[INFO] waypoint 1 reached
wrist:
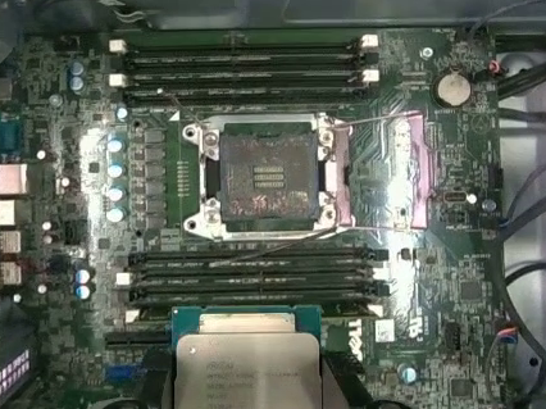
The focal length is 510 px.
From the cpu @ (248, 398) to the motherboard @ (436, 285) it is 0.206 meters.
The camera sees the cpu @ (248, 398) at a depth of 0.148 meters.
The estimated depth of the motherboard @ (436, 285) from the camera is 0.324 meters.
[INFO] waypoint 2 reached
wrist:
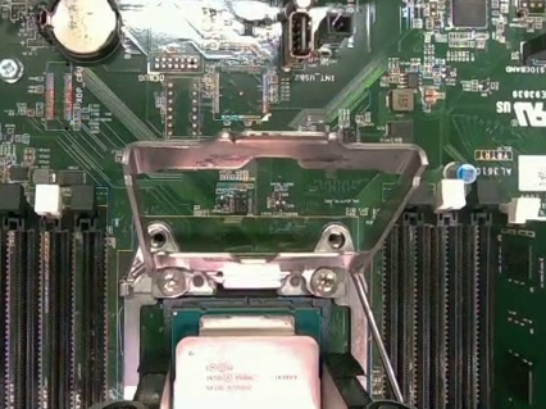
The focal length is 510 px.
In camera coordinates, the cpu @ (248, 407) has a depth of 0.150 meters.
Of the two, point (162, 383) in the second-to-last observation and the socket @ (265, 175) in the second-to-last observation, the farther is the socket @ (265, 175) in the second-to-last observation.
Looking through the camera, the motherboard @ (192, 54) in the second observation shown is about 0.157 meters away.
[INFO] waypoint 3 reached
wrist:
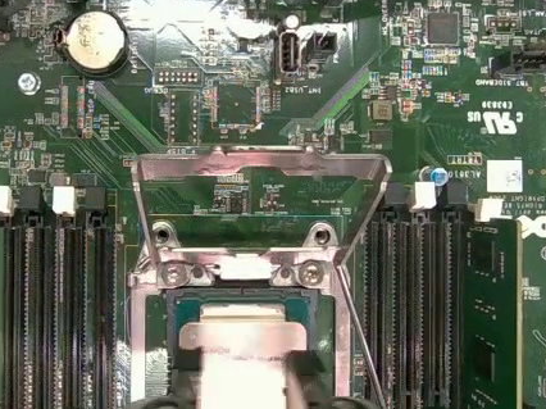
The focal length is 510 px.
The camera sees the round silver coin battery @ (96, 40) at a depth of 0.164 meters.
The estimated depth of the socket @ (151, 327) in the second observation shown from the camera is 0.157 meters.
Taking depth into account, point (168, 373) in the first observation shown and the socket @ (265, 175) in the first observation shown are 0.187 meters apart.
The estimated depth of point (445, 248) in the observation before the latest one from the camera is 0.166 meters.
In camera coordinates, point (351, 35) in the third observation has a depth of 0.182 meters.
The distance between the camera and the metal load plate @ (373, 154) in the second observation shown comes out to 0.165 meters.
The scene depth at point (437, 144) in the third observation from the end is 0.322 meters.
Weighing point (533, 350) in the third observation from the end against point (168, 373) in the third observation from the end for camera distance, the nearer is point (168, 373) in the third observation from the end.
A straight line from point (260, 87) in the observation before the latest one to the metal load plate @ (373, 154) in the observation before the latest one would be 0.042 meters long.
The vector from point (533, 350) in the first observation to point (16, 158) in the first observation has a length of 0.346 meters.
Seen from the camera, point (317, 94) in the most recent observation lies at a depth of 0.181 meters.
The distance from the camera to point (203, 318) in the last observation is 0.170 meters.
